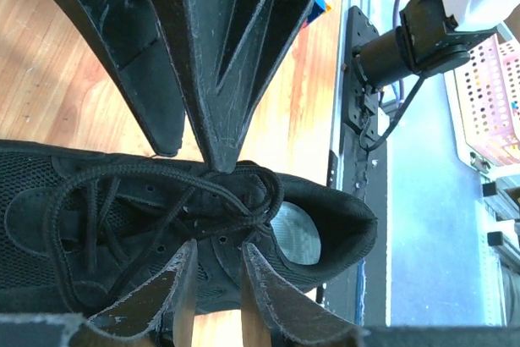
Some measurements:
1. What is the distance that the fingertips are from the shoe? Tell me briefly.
8.1cm away.
